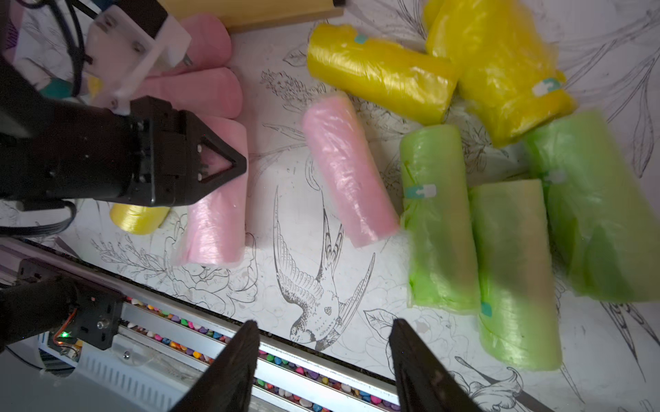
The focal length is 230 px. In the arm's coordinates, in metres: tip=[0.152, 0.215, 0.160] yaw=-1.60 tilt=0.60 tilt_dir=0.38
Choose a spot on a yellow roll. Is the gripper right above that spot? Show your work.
Yellow roll: at (397, 78)
Where the gripper would land: (363, 265)
Offset right in the image ≈ 0.034 m
Offset up in the image ≈ 0.159 m
Image right, in the arm's axes = (cos(yaw), sin(yaw)) = (cos(-1.60), sin(-1.60)) = (-0.029, -1.000)
Image up, in the arm's axes = (-sin(yaw), cos(yaw)) = (1.000, -0.029)
Move = offset right × image right + offset up × image up = 0.034 × (-0.029, -1.000) + 0.159 × (1.000, -0.029) = (0.158, -0.039) m
Target = tip + move = (0.152, 0.215) + (0.158, -0.039) = (0.310, 0.176) m
Distance to move = √(0.158² + (-0.039)²) = 0.163 m
Lined up (within 0.02 m)? 0.163 ≥ 0.02, so no
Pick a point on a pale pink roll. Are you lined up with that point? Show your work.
Pale pink roll: at (333, 130)
Where the gripper would land: (363, 265)
Offset right in the image ≈ -0.022 m
Offset up in the image ≈ 0.120 m
Image right, in the arm's axes = (cos(yaw), sin(yaw)) = (cos(-1.60), sin(-1.60)) = (-0.029, -1.000)
Image up, in the arm's axes = (-sin(yaw), cos(yaw)) = (1.000, -0.029)
Move = offset right × image right + offset up × image up = -0.022 × (-0.029, -1.000) + 0.120 × (1.000, -0.029) = (0.121, 0.019) m
Target = tip + move = (0.152, 0.215) + (0.121, 0.019) = (0.273, 0.234) m
Distance to move = √(0.121² + 0.019²) = 0.122 m
Lined up (within 0.02 m)? 0.122 ≥ 0.02, so no
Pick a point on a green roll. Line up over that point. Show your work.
Green roll: at (436, 205)
Where the gripper would land: (363, 265)
Offset right in the image ≈ 0.063 m
Offset up in the image ≈ 0.057 m
Image right, in the arm's axes = (cos(yaw), sin(yaw)) = (cos(-1.60), sin(-1.60)) = (-0.029, -1.000)
Image up, in the arm's axes = (-sin(yaw), cos(yaw)) = (1.000, -0.029)
Move = offset right × image right + offset up × image up = 0.063 × (-0.029, -1.000) + 0.057 × (1.000, -0.029) = (0.055, -0.065) m
Target = tip + move = (0.152, 0.215) + (0.055, -0.065) = (0.207, 0.150) m
Distance to move = √(0.055² + (-0.065)²) = 0.085 m
Lined up to begin with (within 0.02 m)? 0.085 ≥ 0.02, so no
